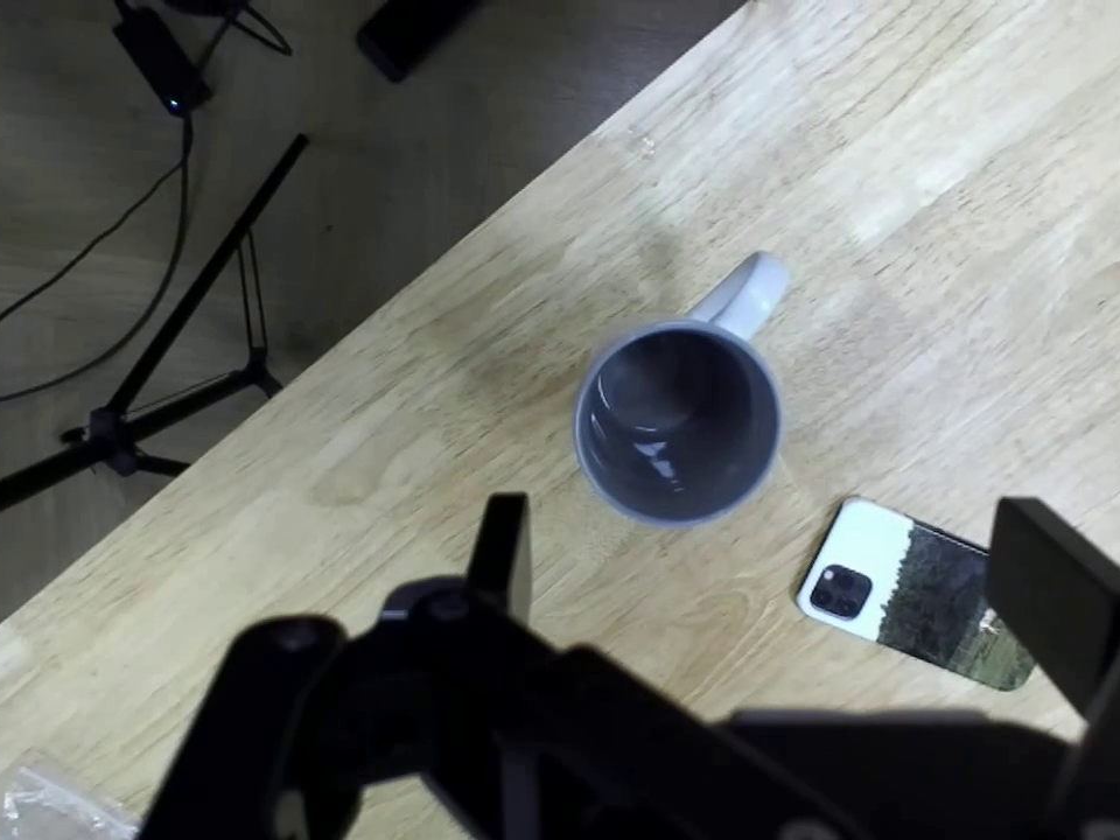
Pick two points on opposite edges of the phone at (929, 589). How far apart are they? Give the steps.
Real size ≈ 7.5 cm
Edges: (905, 653), (951, 534)
Size in the image = sqrt((951 - 905)^2 + (653 - 534)^2) = 128 px
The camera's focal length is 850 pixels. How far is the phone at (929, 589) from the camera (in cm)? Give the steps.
Distance = focal length * real size / size in the image = 850 * 7.5 / 128 = 49.8 cm
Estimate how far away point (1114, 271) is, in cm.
46.1
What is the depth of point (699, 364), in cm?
45.4
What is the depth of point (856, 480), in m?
0.48
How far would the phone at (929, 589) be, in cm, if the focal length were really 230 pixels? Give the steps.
Distance = focal length * real size / size in the image = 230 * 7.5 / 128 = 13.5 cm
